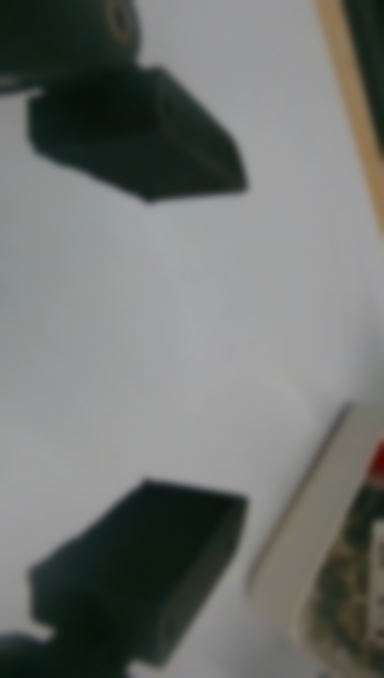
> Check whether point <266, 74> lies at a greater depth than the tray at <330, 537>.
No.
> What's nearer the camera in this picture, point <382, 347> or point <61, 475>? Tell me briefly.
Point <61, 475>, it seems.
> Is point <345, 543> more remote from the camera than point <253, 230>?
Yes.
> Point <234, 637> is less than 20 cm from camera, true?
No.
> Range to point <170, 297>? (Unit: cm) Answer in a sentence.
It's about 28.0 cm away.
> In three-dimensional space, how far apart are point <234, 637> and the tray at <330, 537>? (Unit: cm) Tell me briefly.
Around 11.7 cm, point to point.
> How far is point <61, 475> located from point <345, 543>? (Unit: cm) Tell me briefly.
About 27.0 cm apart.
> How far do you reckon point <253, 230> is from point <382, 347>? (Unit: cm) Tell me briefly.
Just about 26.8 cm.
